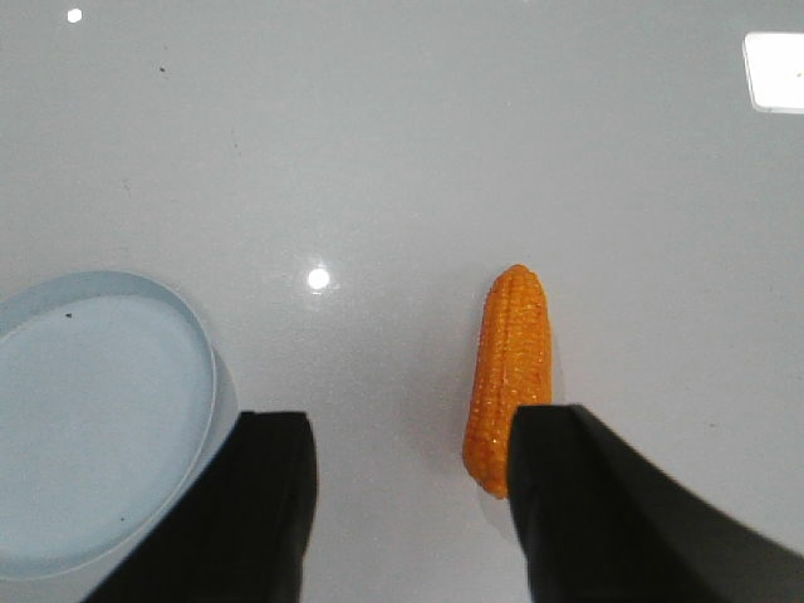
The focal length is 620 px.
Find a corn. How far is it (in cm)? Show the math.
Position in the image: (508, 377)
Endpoints: (496, 496), (530, 270)
Size in the image = √((530 − 496)² + (496 − 270)²) = 229 px
Physical size ≈ 13.2 cm
Distance from the camera = focal length × physical size ÷ size in the image = 620 × 13.2 ÷ 229 = 35.7 cm
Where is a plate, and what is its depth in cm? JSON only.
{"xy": [94, 415], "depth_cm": 38.1}
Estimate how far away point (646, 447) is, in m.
0.352
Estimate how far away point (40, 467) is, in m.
0.368
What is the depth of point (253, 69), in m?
0.508
